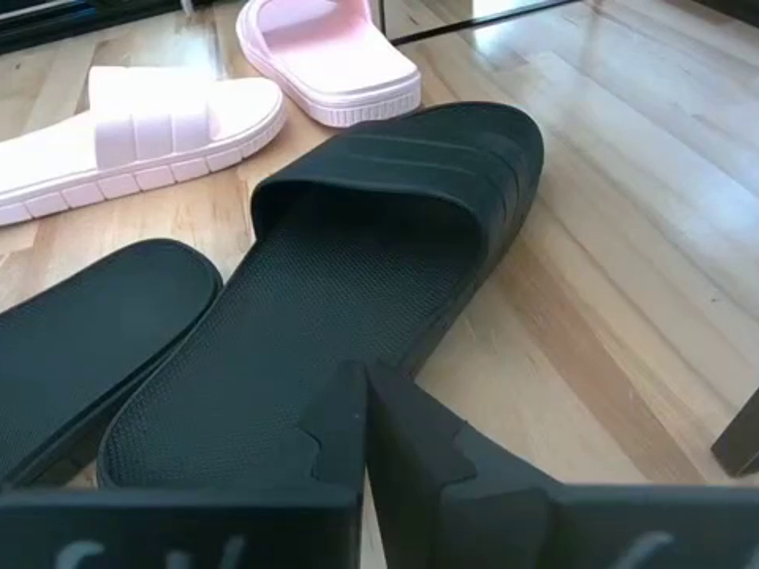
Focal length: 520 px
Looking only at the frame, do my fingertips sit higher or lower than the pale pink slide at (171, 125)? lower
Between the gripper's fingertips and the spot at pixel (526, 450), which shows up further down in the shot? the spot at pixel (526, 450)
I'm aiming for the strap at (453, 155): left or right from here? right
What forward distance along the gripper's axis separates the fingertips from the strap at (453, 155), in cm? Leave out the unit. 12.6
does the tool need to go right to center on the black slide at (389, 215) yep
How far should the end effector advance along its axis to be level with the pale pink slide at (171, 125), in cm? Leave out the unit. 24.8
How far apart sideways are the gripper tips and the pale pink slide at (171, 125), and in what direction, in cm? 10.6 left
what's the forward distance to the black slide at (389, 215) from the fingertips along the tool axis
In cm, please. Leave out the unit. 13.9
